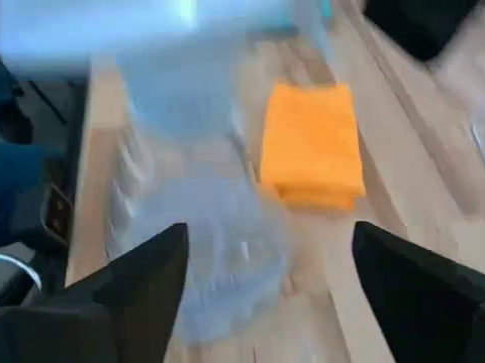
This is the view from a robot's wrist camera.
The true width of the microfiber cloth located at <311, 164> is 9.8cm.
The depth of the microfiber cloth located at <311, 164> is 32.7cm.
